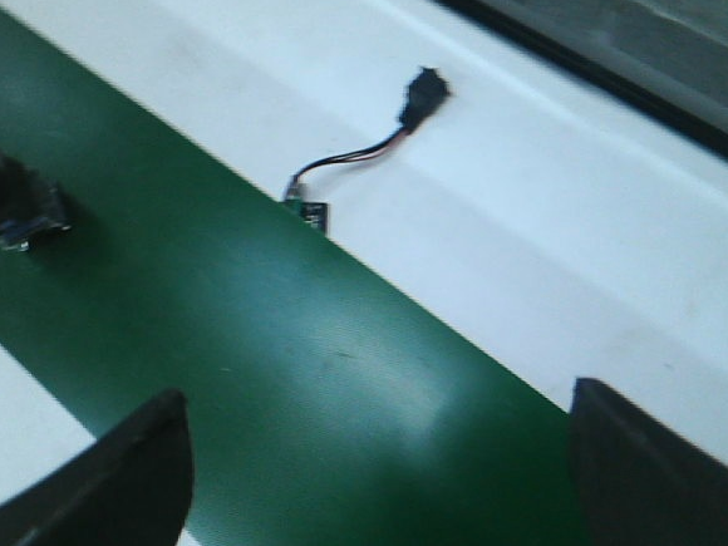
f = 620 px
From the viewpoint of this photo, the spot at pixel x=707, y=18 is 0.271 m away.
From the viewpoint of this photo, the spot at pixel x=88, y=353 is 0.314 m away.
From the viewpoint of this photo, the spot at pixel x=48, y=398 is 0.389 m away.
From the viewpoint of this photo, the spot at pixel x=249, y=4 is 0.428 m away.
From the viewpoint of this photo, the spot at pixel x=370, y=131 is 0.387 m away.
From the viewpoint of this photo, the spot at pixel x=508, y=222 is 0.358 m away.
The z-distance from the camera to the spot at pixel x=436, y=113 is 0.383 m.
